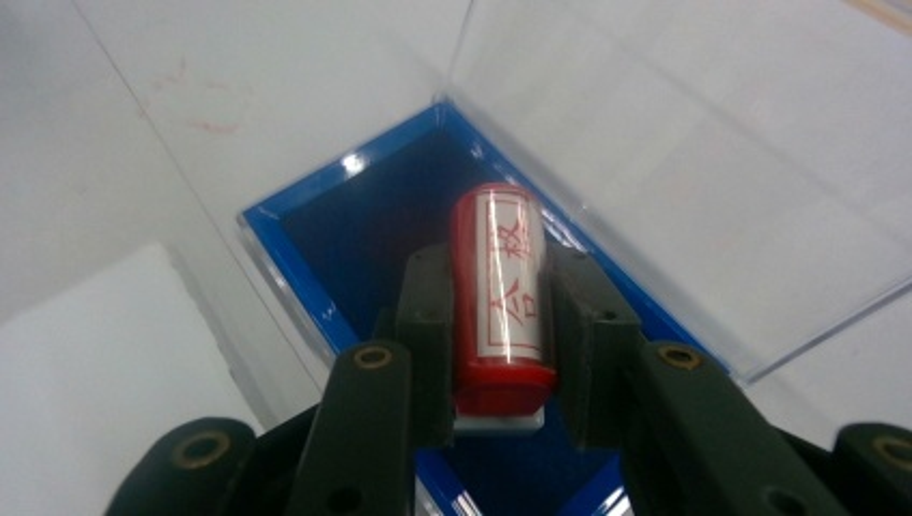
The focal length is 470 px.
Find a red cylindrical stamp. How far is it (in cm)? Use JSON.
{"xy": [504, 370], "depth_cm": 7.9}
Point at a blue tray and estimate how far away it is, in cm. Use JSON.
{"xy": [340, 228], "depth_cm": 14.8}
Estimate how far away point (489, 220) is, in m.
0.10
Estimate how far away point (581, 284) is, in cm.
8.2
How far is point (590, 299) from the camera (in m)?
0.08
